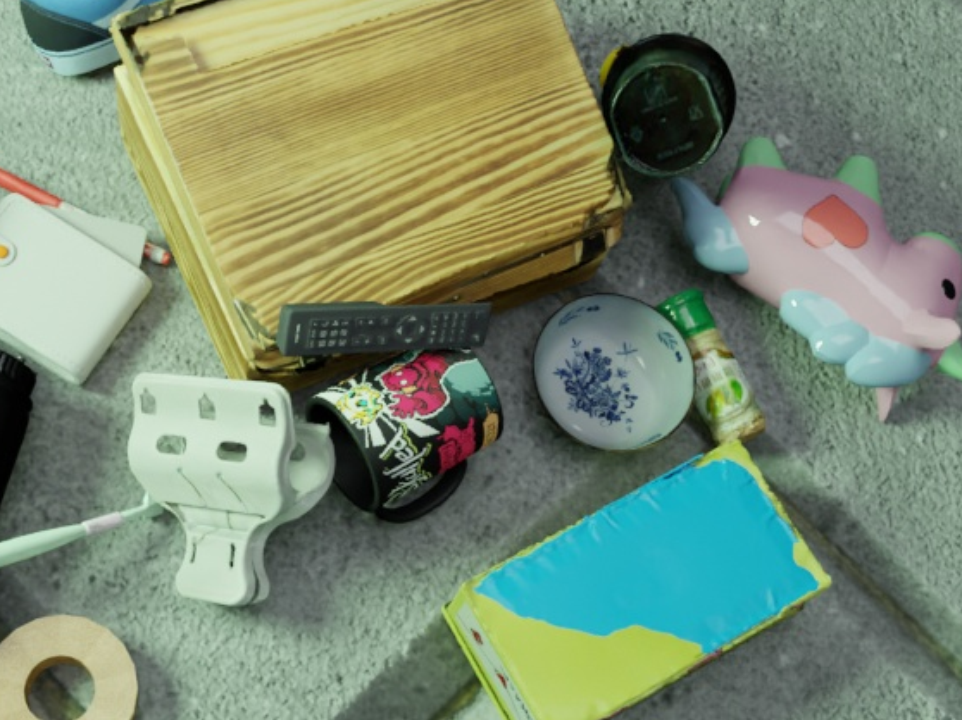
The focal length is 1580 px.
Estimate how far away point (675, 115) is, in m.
1.020
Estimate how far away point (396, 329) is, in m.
0.954
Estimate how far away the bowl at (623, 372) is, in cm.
108.1
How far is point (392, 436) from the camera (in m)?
0.979
